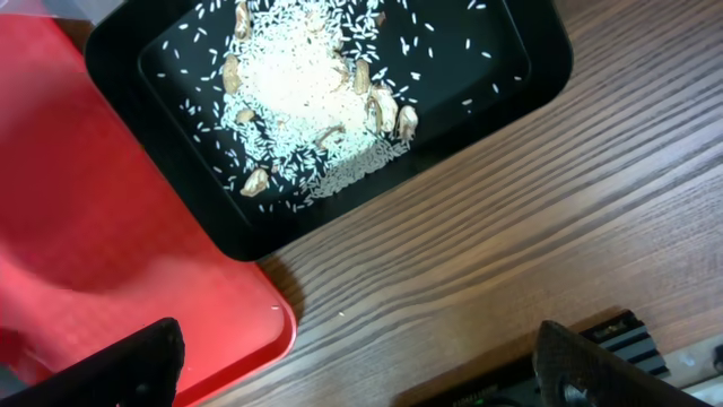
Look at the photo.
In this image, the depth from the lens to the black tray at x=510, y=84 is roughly 0.26 metres.
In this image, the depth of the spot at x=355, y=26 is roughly 0.25 metres.
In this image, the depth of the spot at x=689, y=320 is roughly 0.31 metres.
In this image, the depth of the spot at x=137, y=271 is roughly 0.34 metres.
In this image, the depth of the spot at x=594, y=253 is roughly 0.30 metres.
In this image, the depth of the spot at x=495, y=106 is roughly 0.26 metres.
